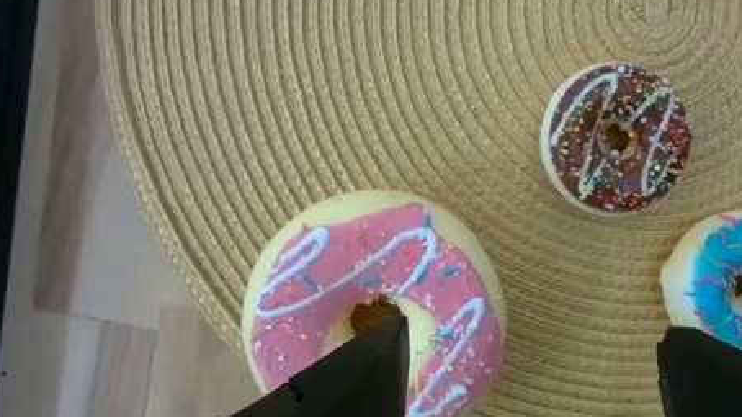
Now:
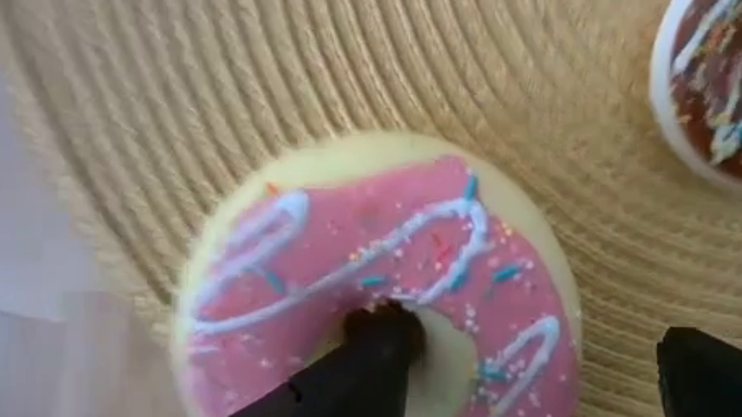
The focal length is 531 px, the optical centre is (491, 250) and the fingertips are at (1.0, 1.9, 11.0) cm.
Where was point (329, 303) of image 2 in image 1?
[342, 296]
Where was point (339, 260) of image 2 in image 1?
[347, 269]
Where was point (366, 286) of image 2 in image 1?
[365, 284]
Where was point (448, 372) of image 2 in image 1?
[416, 336]
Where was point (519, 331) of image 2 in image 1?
[458, 308]
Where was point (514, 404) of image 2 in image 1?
[458, 355]
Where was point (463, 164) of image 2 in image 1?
[421, 207]
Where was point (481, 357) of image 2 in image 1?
[436, 325]
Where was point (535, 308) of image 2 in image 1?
[468, 292]
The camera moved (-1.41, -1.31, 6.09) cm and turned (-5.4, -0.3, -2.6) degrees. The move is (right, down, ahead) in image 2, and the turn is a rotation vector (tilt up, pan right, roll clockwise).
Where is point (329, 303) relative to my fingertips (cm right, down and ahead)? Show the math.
In image 1: (342, 296)
Lens distortion: small
Without the rotation = (342, 296) rotated by (5.4, 0.3, 2.6) degrees = (345, 239)
Disparity in y = 239 − 303 = -64 px
Pixels from centre = 239 − 250 = -11 px
Depth = (focal length × move down − pixels from centre × move ahead) ÷ disparity = (531 × (-1.31) − (-11) × 6.09) ÷ (-64) = (-695.61 − (-66.99)) ÷ (-64) = -628.62 ÷ (-64) = 9.8 cm
Right of the camera = (x − centre x) × depth ÷ focal length = (329 − 491) × 9.8 ÷ 531 = -3.0 cm
Down from the camera = (y − centre y) × depth ÷ focal length = (303 − 250) × 9.8 ÷ 531 = 1.0 cm
Offset = (right, down, depth) − fingertips = (-3.0, 1.0, 9.8) − (1.0, 1.9, 11.0) = (-4.0, -0.9, -1.2) cm
Would the fingertips close on that exact spot? maybe
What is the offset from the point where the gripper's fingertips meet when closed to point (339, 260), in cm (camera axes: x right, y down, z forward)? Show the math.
In image 1: (347, 269)
Lens distortion: small
Without the rotation = (347, 269) rotated by (5.4, 0.3, 2.6) degrees = (350, 212)
Disparity in y = 212 − 260 = -48 px
Pixels from centre = 212 − 250 = -38 px
Depth = (focal length × move down − pixels from centre × move ahead) ÷ disparity = (531 × (-1.31) − (-38) × 6.09) ÷ (-48) = (-695.61 − (-231.42)) ÷ (-48) = -464.19 ÷ (-48) = 9.7 cm
Right of the camera = (x − centre x) × depth ÷ focal length = (339 − 491) × 9.7 ÷ 531 = -2.8 cm
Down from the camera = (y − centre y) × depth ÷ focal length = (260 − 250) × 9.7 ÷ 531 = 0.2 cm
Offset = (right, down, depth) − fingertips = (-2.8, 0.2, 9.7) − (1.0, 1.9, 11.0) = (-3.8, -1.7, -1.3) cm
Would the fingertips close on that exact spot? no
